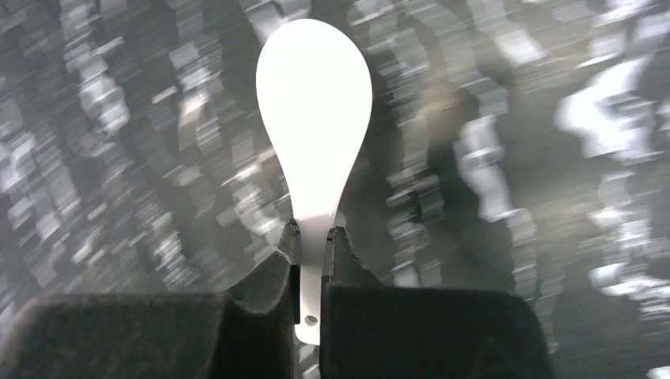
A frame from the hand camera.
Does pixel (547, 283) fall at a range of less than 430 mm from the camera?
a. Yes b. No
-> a. Yes
Tell me if pixel (299, 364) is beyond 120 mm from the camera.
a. No b. Yes
-> a. No
How far does pixel (592, 15) lie from the point of view of this shot?
a. 68 mm b. 139 mm
-> b. 139 mm
Could you check if pixel (80, 238) is closer to the camera than 170 mm?
a. No b. Yes
-> a. No
